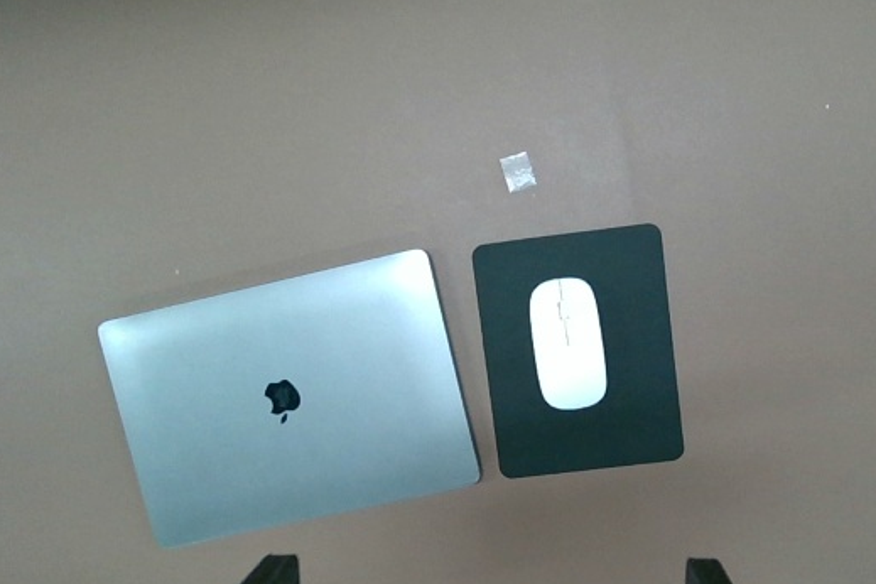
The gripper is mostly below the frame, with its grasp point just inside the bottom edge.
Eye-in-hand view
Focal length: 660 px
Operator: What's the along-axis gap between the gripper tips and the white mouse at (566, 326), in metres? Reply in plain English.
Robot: The remaining forward travel before the fingers are even with the white mouse at (566, 326) is 0.408 m.
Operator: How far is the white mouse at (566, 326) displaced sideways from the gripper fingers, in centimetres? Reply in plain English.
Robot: The lateral move that lines the hand up with the white mouse at (566, 326) is 3.6 cm to the right.
